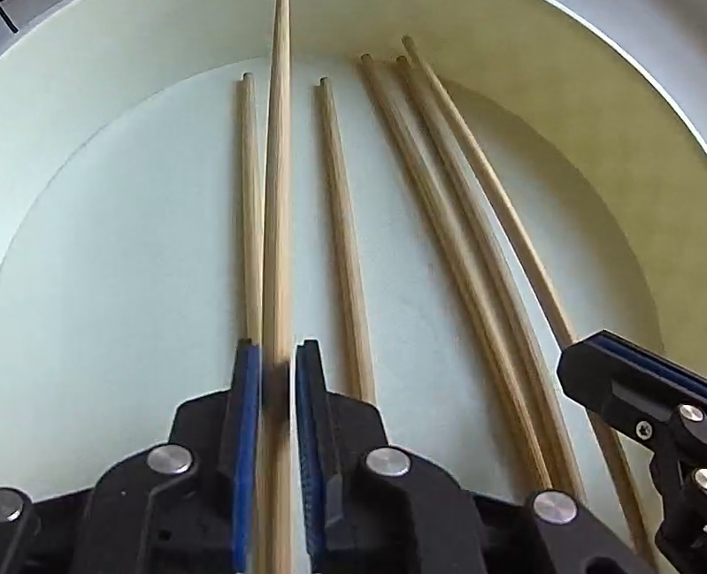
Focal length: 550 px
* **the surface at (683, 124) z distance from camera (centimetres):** 18.1
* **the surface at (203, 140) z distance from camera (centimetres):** 19.0
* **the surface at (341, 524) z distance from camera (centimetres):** 7.5
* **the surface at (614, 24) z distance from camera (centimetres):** 32.9
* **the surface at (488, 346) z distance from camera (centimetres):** 18.7
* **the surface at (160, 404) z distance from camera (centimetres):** 15.8
